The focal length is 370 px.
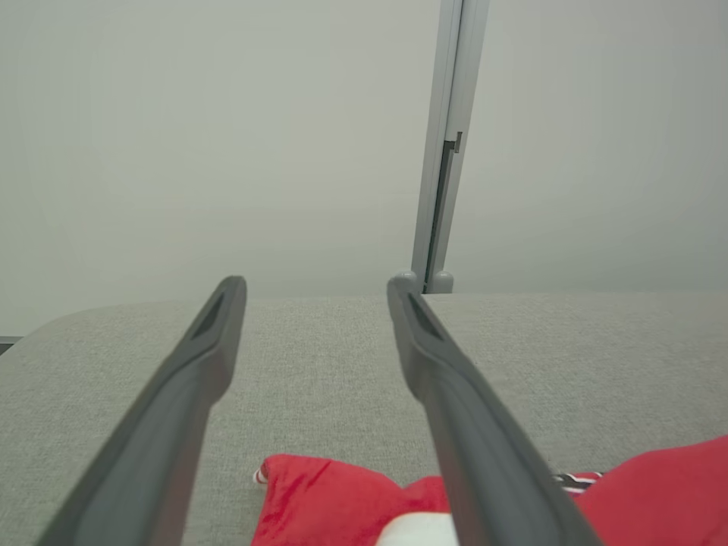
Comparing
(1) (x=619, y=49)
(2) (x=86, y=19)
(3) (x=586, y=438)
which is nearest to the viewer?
(3) (x=586, y=438)

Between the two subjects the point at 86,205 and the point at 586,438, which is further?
the point at 86,205

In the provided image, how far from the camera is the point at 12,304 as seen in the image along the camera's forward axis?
2.358 ft

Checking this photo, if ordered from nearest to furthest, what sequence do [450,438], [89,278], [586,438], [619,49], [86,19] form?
1. [450,438]
2. [586,438]
3. [86,19]
4. [619,49]
5. [89,278]

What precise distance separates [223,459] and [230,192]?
506 millimetres

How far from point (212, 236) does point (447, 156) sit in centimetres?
45.1

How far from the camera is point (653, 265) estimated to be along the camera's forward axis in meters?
0.773

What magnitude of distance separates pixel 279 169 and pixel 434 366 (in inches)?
23.83

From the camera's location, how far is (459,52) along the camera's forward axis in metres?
0.567

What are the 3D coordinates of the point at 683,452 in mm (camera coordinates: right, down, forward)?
(189, 106, 231)

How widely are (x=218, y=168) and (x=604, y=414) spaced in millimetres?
611

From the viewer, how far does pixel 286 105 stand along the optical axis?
22.77 inches

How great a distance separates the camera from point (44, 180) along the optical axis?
599mm

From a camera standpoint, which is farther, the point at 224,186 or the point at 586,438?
the point at 224,186

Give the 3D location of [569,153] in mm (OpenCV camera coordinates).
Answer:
(348, -203, 652)

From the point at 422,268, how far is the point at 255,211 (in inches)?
13.40

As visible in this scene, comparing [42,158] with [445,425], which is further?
[42,158]

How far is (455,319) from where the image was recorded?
0.394m

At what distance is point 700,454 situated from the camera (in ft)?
0.750

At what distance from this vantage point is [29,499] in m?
0.204

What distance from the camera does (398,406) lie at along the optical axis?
0.922 ft

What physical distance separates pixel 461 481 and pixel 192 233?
0.703m

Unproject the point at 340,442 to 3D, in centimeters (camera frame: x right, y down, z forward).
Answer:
(-1.6, 11.5, 25.2)
